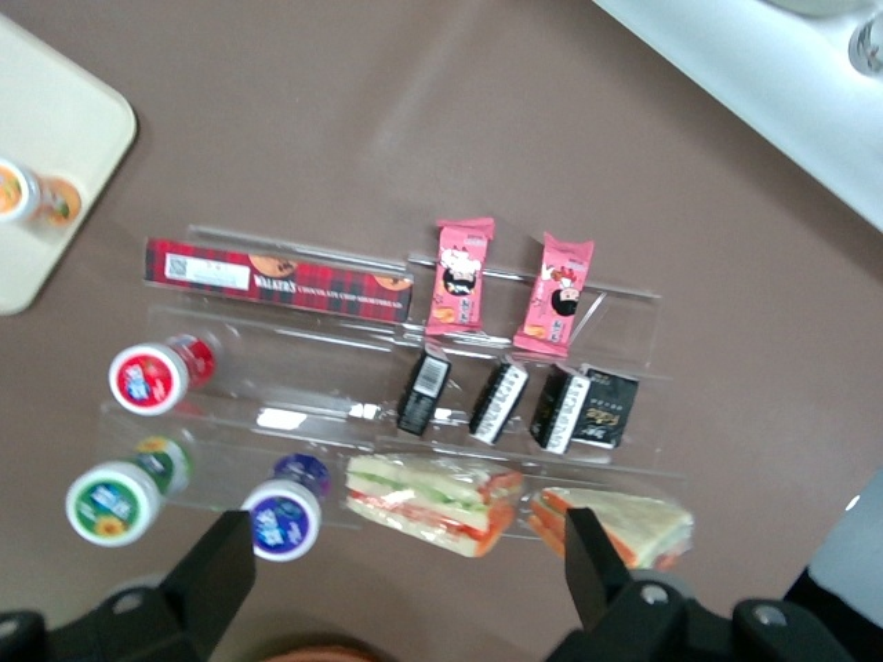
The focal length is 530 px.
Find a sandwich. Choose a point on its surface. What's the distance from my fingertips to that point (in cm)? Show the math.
Where the fingertips would meet: at (414, 514), depth ~ 15.5 cm
Sandwich: at (451, 502), depth ~ 37.7 cm
Forward = object depth - fingertip depth = 37.7 - 15.5 = 22.2 cm
Right of the fingertips ~ 1.3 cm
Down from the fingertips ~ 6.8 cm
Distance = sqrt(forward**2 + right**2 + down**2) = sqrt(22.2**2 + 1.3**2 + 6.8**2) = 23.3 cm
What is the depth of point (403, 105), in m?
0.573
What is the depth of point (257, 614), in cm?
62.3
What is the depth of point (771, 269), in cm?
62.1
